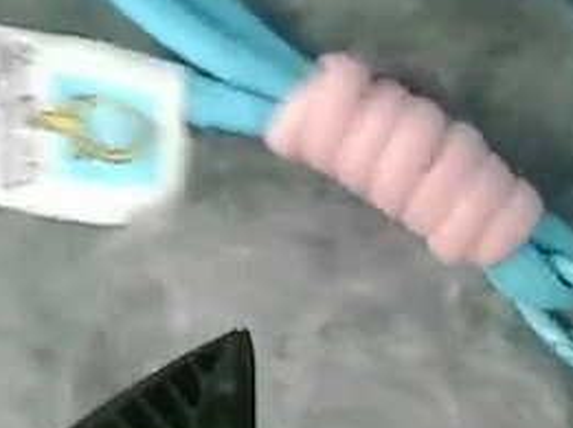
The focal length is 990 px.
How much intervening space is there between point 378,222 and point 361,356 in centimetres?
2.1

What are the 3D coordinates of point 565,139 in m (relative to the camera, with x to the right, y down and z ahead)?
(0.038, -0.010, 0.133)

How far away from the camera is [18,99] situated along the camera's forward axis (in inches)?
5.73

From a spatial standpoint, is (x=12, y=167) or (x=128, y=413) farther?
(x=12, y=167)

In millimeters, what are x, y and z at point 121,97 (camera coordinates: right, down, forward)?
(-23, -17, 142)

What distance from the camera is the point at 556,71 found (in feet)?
0.434

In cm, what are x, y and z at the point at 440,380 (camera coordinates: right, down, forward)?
(2.3, 2.4, 14.4)

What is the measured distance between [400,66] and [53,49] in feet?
0.161

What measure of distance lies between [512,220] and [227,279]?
0.047m

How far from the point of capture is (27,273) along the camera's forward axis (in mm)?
161

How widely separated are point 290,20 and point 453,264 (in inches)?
1.65

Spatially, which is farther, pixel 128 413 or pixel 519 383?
pixel 519 383

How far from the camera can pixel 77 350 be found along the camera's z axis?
0.527ft

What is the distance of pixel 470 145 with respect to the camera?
12.4cm

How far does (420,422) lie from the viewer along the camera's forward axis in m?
0.146

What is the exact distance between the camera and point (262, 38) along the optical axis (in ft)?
0.452

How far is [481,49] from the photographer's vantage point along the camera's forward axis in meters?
0.135

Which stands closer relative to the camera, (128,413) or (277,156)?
(128,413)

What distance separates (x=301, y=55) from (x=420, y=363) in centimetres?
4.8

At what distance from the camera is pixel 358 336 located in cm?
14.6

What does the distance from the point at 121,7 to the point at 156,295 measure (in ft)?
0.145
